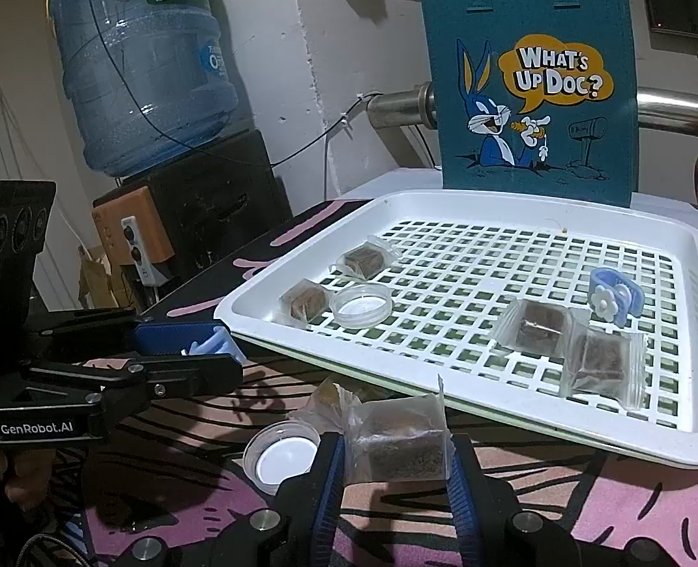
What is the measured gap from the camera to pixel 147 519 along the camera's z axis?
0.544 ft

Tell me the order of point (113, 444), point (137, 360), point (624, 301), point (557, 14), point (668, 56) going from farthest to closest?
point (668, 56) → point (557, 14) → point (113, 444) → point (624, 301) → point (137, 360)

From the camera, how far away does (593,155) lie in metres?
0.393

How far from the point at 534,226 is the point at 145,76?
51.1cm

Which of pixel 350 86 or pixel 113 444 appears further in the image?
pixel 350 86

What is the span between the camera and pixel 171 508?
0.559ft

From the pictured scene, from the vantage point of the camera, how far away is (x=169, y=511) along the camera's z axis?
16.9 centimetres

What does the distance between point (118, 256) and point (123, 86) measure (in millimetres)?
262

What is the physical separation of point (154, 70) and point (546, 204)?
1.663 ft

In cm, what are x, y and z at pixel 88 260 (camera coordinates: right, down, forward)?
(-81.4, -10.0, 105.9)

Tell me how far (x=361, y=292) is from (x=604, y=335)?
164 millimetres

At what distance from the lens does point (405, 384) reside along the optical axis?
16.9 cm

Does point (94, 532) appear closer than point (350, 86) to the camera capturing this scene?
Yes

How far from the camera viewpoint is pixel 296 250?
33.6 cm

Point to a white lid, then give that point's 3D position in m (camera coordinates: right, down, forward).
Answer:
(283, 461), at (-0.034, 0.087, 0.182)

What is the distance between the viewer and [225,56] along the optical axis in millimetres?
627

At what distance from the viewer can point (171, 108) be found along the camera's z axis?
47.9 cm

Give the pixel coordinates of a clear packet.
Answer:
(398, 448)

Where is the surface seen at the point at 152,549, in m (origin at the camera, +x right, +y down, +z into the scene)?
(-0.042, 0.052, 0.061)
